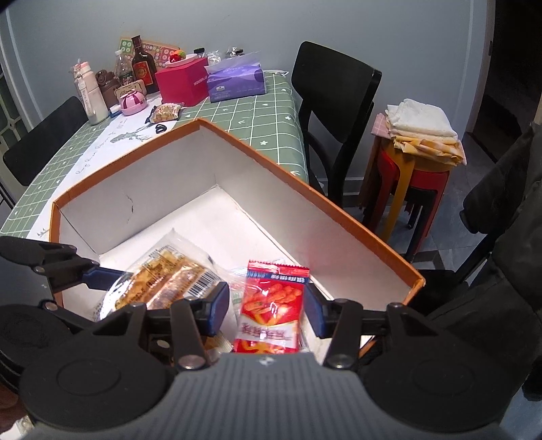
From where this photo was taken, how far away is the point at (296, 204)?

It's 8.0 inches away.

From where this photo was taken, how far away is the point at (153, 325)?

It's 3.3 inches away.

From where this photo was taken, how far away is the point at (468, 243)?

It's 41.7 inches away.

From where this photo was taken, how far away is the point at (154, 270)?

It's 7.0 inches away.

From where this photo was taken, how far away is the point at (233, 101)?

It's 23.8 inches away.

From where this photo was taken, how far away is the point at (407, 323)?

It's 3.1 inches away.

